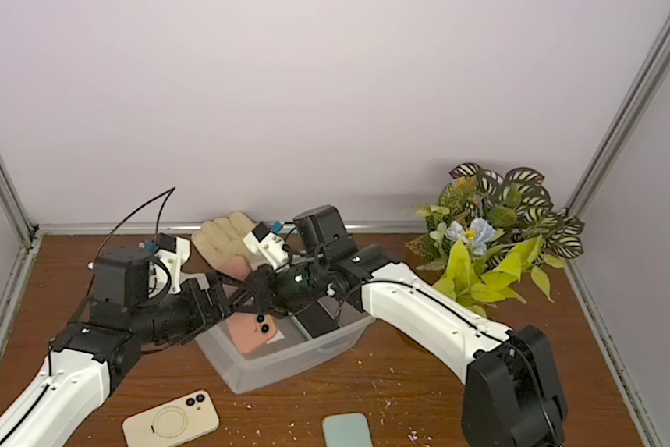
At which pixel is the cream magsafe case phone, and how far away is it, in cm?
(158, 431), 93.5 cm
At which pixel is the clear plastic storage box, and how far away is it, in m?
(293, 347), 0.885 m
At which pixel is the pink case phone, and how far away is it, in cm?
(250, 331), 85.5 cm
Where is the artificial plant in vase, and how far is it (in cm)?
(487, 235), 84.3 cm
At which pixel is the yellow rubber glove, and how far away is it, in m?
(220, 243), 1.199 m
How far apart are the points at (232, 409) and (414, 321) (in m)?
0.436
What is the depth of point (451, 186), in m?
0.944
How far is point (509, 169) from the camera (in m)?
0.943
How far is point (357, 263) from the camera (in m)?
0.728
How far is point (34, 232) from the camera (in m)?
1.268
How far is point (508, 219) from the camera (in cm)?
91.9
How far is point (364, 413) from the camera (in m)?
0.950
